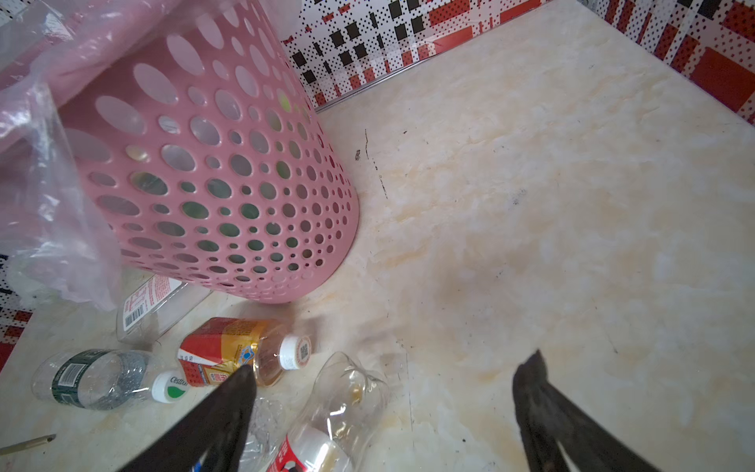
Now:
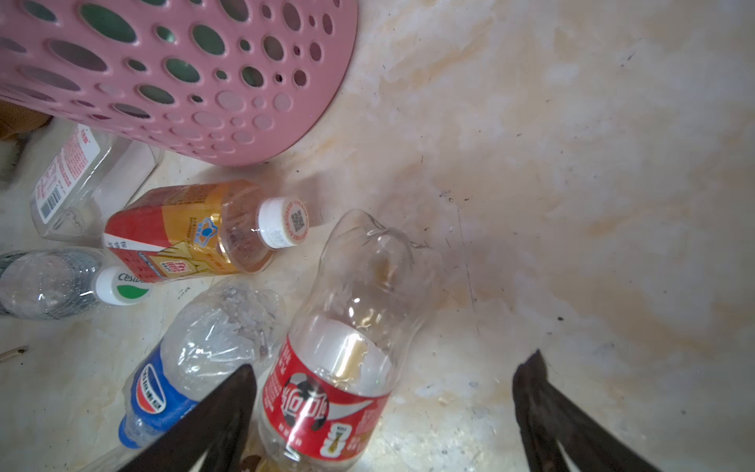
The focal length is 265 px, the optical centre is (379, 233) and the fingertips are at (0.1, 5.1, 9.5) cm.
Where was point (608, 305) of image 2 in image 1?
[492, 432]
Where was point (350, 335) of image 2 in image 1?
[327, 442]
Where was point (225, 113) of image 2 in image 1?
[273, 283]
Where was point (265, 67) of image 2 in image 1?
[301, 261]
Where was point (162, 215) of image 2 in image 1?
[221, 340]
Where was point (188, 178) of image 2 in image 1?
[231, 304]
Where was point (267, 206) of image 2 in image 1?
[287, 341]
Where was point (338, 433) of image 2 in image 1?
out of view
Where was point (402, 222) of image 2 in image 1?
[371, 357]
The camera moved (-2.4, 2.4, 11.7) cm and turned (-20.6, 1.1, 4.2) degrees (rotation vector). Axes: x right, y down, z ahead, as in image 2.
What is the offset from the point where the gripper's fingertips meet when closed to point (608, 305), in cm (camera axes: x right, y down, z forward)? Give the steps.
In image 1: (492, 432)
Lens distortion: small
Without the rotation = (492, 432) rotated by (20.6, -1.1, -4.2) degrees = (477, 303)
Disparity in x = 477 - 608 = -131 px
Pixels from centre = 477 - 379 = 98 px
Depth = (focal length * move right - pixels from centre * move ahead) / disparity = (265 * (-2.4) - 98 * 11.7) / (-131) = (-636 - 1146.6) / (-131) = -1782.6 / (-131) = 13.6 cm
Right of the camera ≈ 11.8 cm
Down from the camera ≈ 3.5 cm
Offset = (right, down, depth) - fingertips = (11.8, 3.5, 13.6) - (0.1, 5.1, 9.5) = (11.7, -1.6, 4.1) cm
Would the fingertips close on that exact spot? no
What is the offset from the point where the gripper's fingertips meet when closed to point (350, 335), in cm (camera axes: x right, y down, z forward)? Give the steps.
In image 1: (327, 442)
Lens distortion: small, but non-square pixels can throw off triangulation
Depth by eye ≈ 12.5 cm
Right of the camera ≈ -1.4 cm
Down from the camera ≈ 4.5 cm
Offset = (right, down, depth) - fingertips = (-1.4, 4.5, 12.5) - (0.1, 5.1, 9.5) = (-1.5, -0.6, 3.0) cm
Would the fingertips close on that exact spot? no
